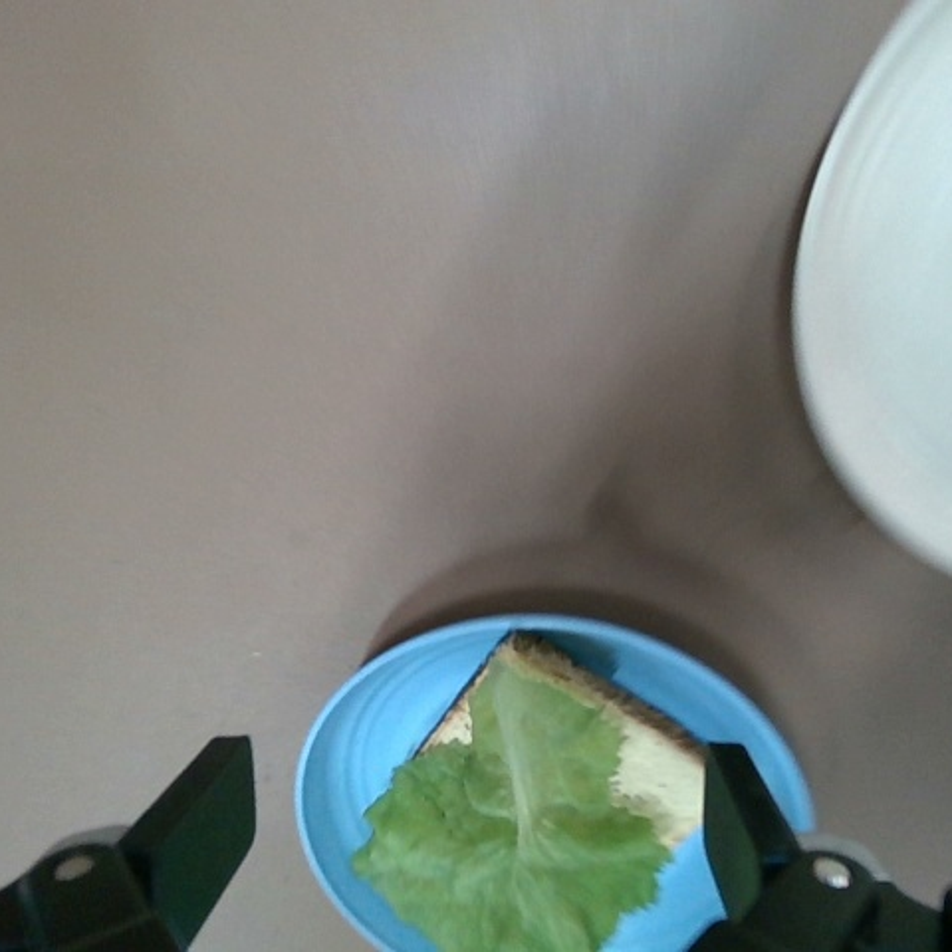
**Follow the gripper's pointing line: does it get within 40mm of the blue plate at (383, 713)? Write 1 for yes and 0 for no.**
0

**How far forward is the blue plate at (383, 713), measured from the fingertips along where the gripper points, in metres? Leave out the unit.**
0.128

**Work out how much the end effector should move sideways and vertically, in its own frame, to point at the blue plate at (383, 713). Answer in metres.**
left: 0.047, down: 0.045

